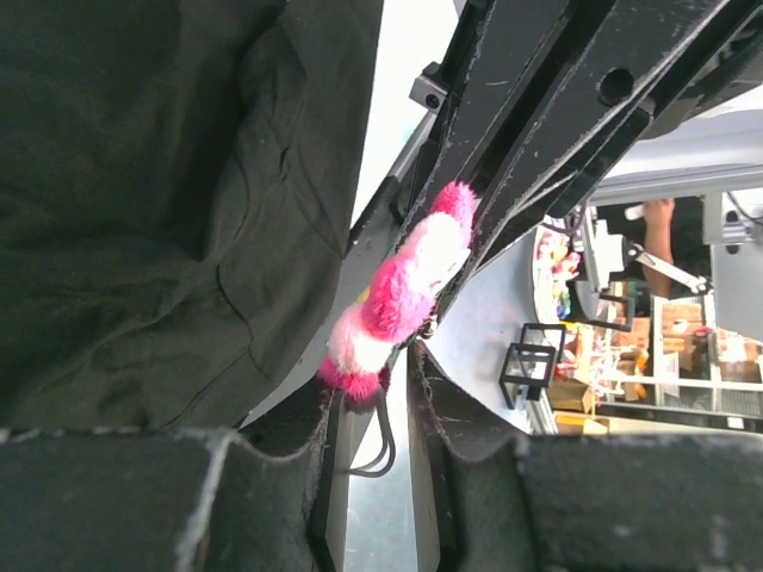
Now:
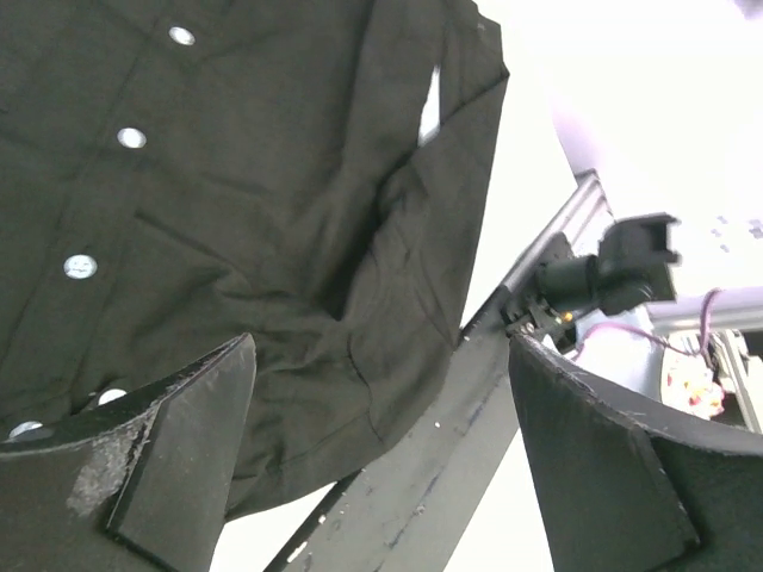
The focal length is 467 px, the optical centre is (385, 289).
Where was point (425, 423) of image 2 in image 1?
[315, 345]
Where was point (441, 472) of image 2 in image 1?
hidden
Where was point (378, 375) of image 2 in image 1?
[258, 308]
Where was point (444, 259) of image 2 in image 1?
[327, 152]
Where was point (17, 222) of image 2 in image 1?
out of view
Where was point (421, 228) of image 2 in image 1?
[298, 117]
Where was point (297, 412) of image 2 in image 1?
[159, 374]
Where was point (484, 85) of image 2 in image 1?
out of view
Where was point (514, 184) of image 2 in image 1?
[403, 50]
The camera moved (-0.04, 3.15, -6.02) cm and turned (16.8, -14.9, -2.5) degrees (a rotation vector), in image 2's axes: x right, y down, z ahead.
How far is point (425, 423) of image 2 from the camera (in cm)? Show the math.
Same point in image 1: (315, 345)
Lens distortion: small
With the camera's turn undone = (315, 345) rotated by (-16.8, 14.9, 2.5) degrees = (432, 493)
Shift in y = 493 − 423 = 70 px
Pixels from centre = 493 − 289 = 204 px
Depth = (focal length × move down − pixels from centre × move ahead) / shift = (467 × 3.15 − 204 × (-6.02)) / 70 = (1471.05 − (-1228.08)) / 70 = 2699.13 / 70 = 38.6 cm
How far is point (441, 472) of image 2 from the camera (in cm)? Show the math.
Same point in image 1: hidden, so can't triangulate
Depth ≈ 38.8 cm
